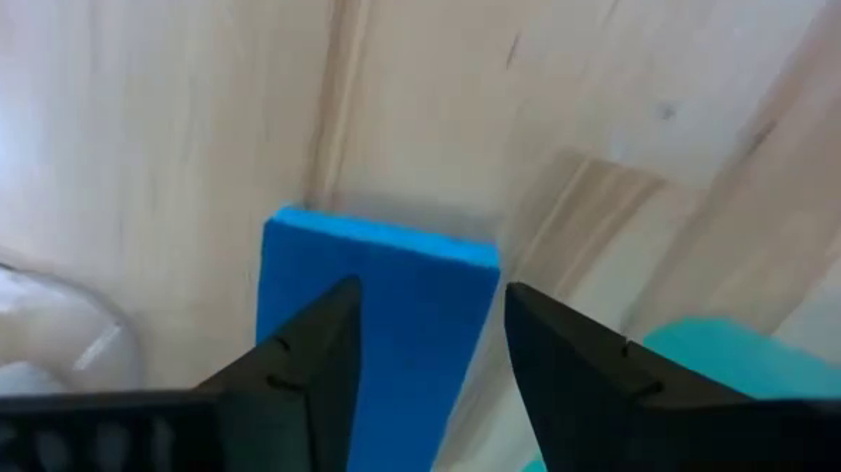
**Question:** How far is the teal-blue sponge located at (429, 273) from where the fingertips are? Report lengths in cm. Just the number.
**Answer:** 1.0

